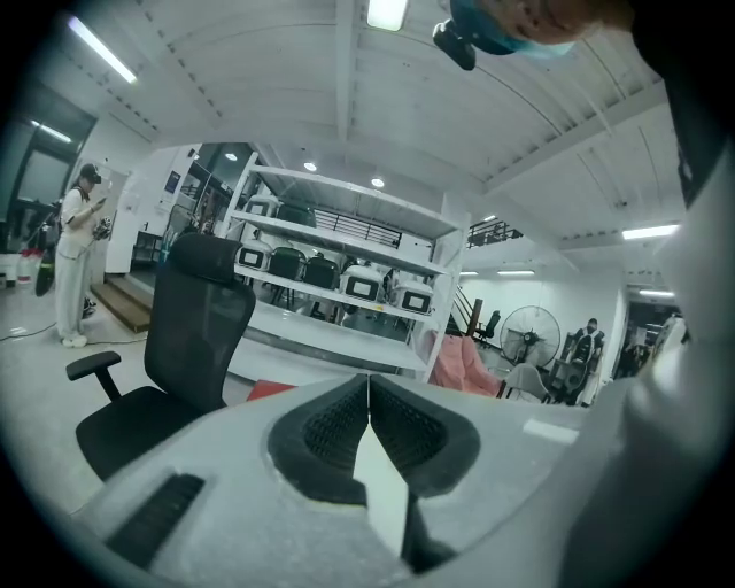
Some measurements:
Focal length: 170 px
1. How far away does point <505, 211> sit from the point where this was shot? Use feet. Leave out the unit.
6.6
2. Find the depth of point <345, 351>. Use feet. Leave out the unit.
4.3
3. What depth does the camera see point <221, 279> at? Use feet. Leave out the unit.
1.7
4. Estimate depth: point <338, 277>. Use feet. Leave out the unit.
5.0
